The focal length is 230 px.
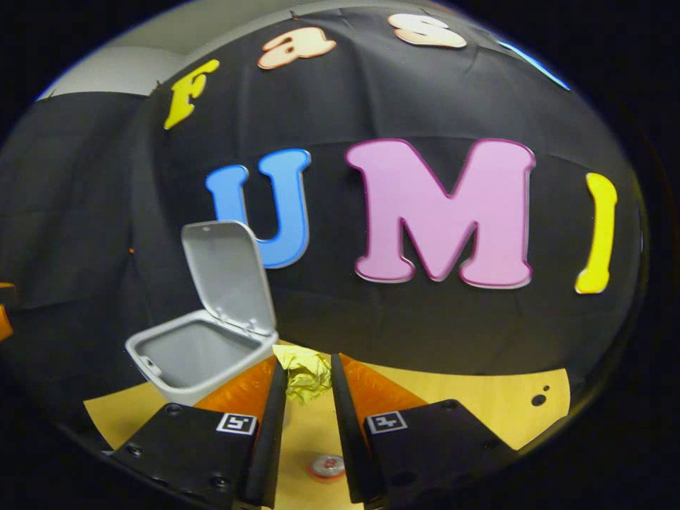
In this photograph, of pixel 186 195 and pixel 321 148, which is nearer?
pixel 321 148

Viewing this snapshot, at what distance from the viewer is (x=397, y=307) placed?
447mm

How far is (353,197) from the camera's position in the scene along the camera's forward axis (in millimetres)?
420

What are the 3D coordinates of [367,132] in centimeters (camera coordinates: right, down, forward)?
(6.0, -25.0, 35.4)

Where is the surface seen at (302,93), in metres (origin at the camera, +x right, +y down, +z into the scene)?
(-0.058, -0.401, 0.369)

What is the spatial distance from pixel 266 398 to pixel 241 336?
265 mm

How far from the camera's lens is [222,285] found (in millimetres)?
311

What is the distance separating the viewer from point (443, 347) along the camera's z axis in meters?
0.429

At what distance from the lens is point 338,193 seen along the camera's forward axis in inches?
16.90

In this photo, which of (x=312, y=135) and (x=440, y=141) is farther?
(x=312, y=135)

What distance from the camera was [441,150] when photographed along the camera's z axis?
0.314m

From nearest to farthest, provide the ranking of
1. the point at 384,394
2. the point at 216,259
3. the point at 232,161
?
1. the point at 384,394
2. the point at 216,259
3. the point at 232,161

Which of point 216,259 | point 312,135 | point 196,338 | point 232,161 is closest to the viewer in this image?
point 216,259

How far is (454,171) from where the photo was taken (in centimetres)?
31.8

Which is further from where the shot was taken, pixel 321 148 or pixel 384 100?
pixel 321 148

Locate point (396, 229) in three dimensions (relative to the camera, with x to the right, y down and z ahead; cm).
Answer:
(10.1, -5.2, 39.4)

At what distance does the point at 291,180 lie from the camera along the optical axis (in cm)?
44.9

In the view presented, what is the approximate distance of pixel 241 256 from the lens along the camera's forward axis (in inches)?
10.63

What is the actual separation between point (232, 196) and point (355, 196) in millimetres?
298

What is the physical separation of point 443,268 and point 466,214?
115 millimetres

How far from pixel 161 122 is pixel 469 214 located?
33.86 inches

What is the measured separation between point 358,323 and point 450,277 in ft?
0.796

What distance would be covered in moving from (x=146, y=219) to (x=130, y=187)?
0.427 ft
